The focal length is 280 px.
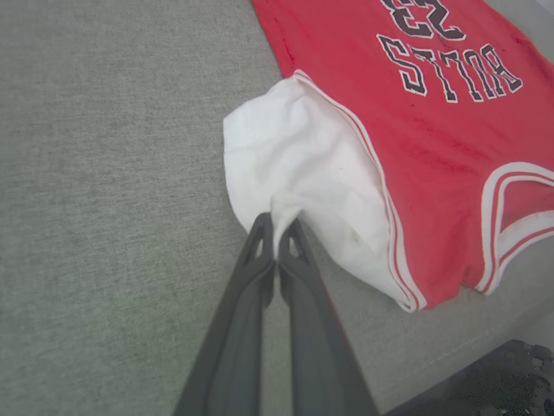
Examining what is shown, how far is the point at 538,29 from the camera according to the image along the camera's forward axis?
37.0 centimetres

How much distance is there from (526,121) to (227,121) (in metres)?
0.287

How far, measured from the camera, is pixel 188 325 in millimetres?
140

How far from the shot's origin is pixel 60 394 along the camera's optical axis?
121 mm

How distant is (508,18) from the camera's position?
351 mm

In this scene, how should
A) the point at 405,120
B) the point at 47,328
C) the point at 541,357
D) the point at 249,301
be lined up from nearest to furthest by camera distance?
the point at 249,301 → the point at 47,328 → the point at 405,120 → the point at 541,357

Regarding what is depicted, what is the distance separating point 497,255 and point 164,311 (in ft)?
0.689

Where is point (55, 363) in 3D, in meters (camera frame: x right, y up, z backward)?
(-0.096, -0.067, -0.124)

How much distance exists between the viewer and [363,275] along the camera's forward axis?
0.158 meters

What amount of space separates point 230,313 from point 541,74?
42.4cm

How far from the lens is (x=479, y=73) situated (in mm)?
259

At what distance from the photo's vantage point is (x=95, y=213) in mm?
144

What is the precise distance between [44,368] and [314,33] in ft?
0.883

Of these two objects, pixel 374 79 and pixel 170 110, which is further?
pixel 374 79

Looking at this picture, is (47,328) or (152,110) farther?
(152,110)

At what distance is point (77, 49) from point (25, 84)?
38 millimetres

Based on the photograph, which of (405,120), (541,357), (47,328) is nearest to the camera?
(47,328)

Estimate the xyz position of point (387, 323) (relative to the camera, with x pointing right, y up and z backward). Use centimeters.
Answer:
(6.4, -6.7, -16.3)

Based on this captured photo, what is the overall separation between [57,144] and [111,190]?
1.53 inches

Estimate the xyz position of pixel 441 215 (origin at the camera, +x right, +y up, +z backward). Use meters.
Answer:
(0.112, -0.005, -0.187)

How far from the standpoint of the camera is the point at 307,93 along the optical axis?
0.183m

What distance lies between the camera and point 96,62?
17.4 centimetres

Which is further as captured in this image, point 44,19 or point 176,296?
point 44,19
